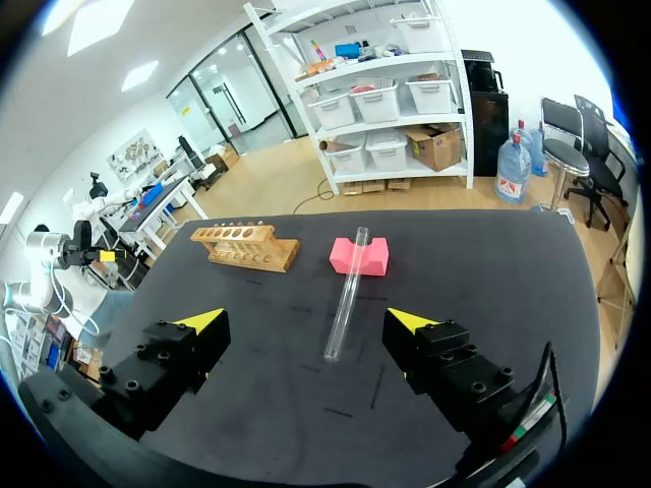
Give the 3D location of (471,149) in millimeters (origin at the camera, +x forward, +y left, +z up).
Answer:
(1078, -1083, 590)

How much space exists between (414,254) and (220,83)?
4648 mm

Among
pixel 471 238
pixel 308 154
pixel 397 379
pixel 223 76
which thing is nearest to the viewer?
pixel 397 379

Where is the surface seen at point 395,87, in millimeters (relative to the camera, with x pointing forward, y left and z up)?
(971, -486, 873)

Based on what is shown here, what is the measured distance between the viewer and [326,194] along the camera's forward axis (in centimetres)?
192.6

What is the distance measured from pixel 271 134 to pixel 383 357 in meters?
4.388

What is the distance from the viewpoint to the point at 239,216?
230.1 centimetres

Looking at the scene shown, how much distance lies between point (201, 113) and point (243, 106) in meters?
0.988

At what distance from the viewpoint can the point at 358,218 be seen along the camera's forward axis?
0.408 metres

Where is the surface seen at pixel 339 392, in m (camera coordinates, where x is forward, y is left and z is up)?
(0.207, -0.032, -0.188)

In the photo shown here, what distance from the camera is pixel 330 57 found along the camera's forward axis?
1286mm

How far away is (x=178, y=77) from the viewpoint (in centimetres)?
296.0

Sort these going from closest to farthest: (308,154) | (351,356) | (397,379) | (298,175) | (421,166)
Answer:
(397,379)
(351,356)
(421,166)
(298,175)
(308,154)

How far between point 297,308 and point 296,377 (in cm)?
11.0

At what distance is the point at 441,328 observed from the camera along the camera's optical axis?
0.069 m

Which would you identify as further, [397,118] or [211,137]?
[211,137]

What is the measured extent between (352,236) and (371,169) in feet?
4.520

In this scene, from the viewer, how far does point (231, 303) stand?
376 mm

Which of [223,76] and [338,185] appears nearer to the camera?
[338,185]

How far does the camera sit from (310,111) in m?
1.383

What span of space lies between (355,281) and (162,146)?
5.038 metres

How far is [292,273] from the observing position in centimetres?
37.2

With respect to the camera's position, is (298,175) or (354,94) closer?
(354,94)
